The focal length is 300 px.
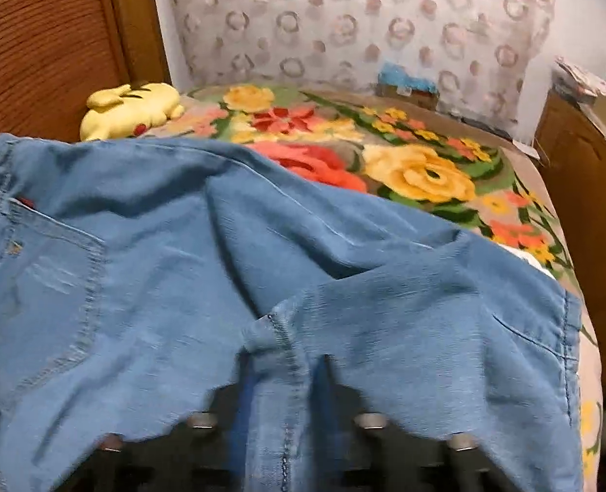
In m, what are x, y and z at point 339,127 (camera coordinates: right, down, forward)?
(0.113, -0.364, 0.889)

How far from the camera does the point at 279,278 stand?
0.17m

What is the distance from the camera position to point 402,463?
5.8cm

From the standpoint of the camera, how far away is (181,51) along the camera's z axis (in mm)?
1626

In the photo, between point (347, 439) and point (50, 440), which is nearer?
point (347, 439)

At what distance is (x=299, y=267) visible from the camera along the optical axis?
169mm

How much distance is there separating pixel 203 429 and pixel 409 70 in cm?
182.2

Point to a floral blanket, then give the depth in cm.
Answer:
(425, 175), 73.6 cm

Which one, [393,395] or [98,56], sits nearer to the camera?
[393,395]

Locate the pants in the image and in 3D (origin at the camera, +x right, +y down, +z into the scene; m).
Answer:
(386, 297), at (0.042, 0.025, 0.151)

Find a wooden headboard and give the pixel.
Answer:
[20, 53]

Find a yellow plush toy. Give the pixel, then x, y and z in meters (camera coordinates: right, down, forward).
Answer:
(132, 107), at (-0.509, -0.450, 0.780)

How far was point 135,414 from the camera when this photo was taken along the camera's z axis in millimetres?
116

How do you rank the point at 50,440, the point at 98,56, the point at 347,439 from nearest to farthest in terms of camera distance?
1. the point at 347,439
2. the point at 50,440
3. the point at 98,56

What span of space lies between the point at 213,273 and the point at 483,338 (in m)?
0.16

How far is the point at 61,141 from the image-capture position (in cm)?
69.2

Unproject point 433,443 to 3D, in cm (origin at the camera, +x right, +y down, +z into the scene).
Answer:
(3.7, 5.3, 6.7)

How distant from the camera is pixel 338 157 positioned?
2.496 feet

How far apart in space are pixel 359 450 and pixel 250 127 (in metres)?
0.92

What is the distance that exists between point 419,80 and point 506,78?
1.695 feet

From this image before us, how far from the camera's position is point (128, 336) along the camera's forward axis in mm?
142
